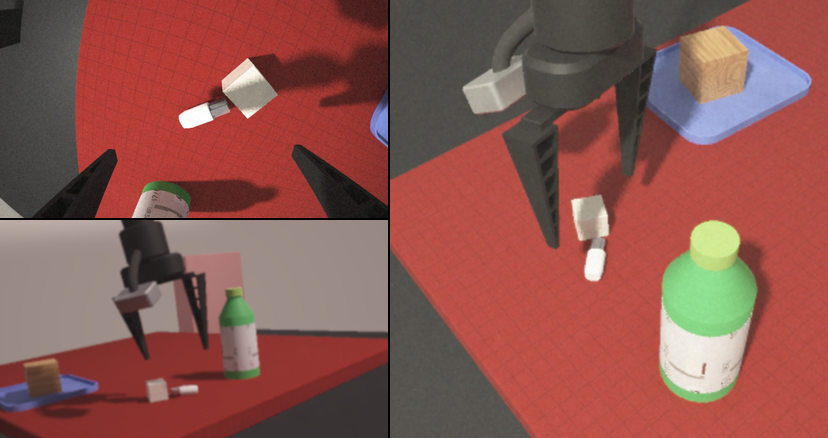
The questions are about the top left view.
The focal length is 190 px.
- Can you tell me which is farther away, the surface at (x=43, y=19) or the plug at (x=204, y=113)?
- the surface at (x=43, y=19)
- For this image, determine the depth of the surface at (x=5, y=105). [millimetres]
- 1152 millimetres
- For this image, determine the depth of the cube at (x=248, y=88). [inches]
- 5.0 inches
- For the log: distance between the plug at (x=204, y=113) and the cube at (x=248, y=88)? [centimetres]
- 4.5 centimetres
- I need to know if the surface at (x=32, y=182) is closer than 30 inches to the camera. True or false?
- false
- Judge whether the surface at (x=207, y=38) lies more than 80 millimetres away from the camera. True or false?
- true
